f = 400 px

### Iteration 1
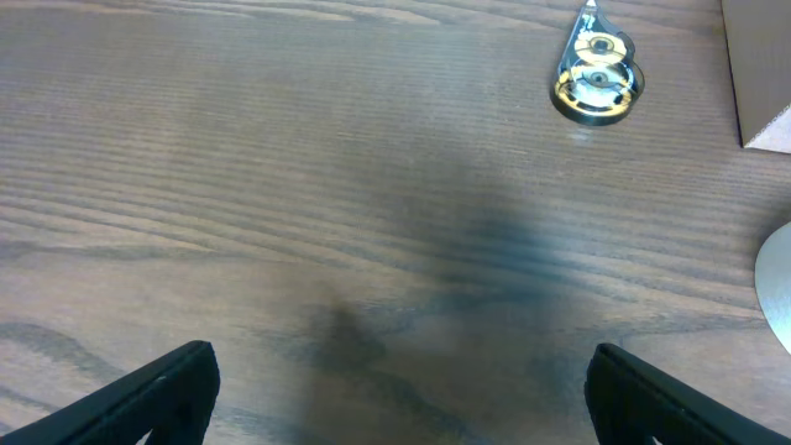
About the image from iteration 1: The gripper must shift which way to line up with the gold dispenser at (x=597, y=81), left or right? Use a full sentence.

The gold dispenser at (x=597, y=81) lies to the gripper's right.


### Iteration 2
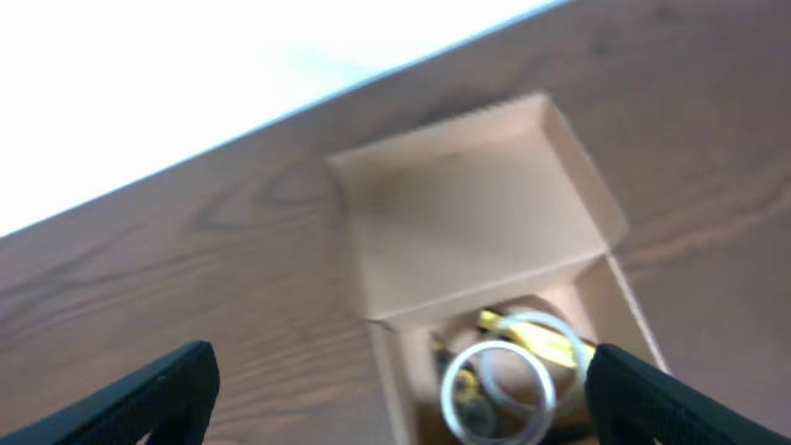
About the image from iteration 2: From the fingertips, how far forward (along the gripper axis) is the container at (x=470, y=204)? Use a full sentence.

The remaining forward travel before the fingers are even with the container at (x=470, y=204) is 24.2 centimetres.

